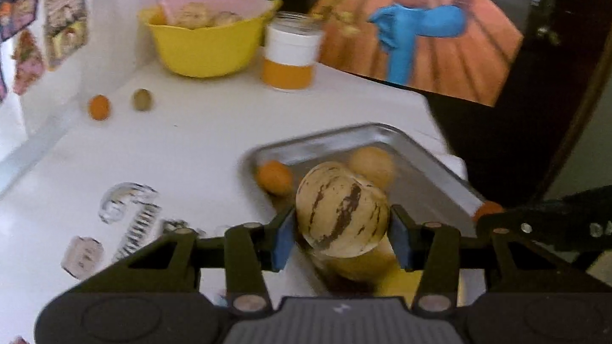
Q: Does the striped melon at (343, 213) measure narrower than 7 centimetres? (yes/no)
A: Yes
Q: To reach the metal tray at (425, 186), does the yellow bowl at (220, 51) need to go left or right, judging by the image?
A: right
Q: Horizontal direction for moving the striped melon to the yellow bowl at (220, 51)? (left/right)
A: left
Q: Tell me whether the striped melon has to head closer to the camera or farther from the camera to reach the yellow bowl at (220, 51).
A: farther
